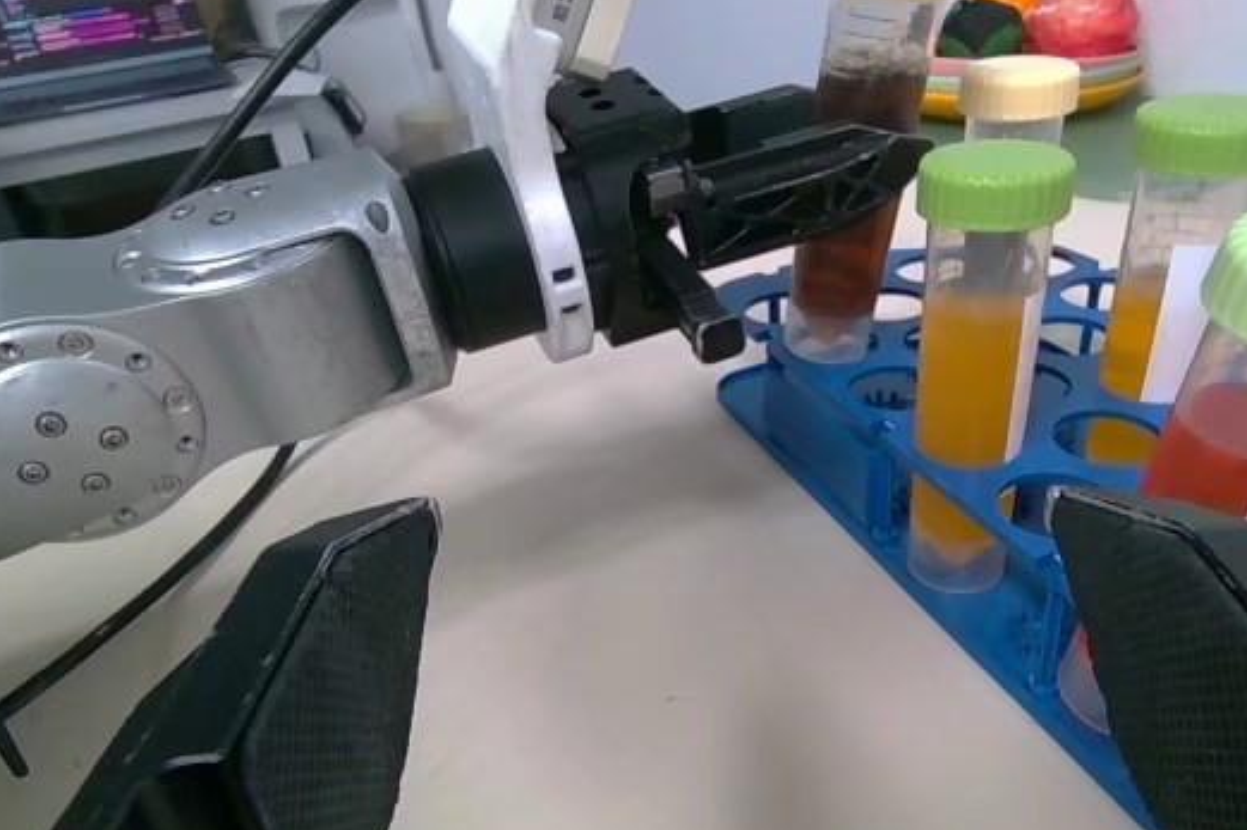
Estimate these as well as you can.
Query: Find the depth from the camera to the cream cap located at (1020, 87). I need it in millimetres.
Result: Somewhere near 265 mm.
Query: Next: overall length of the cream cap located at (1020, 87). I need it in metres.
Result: Approximately 0.035 m.
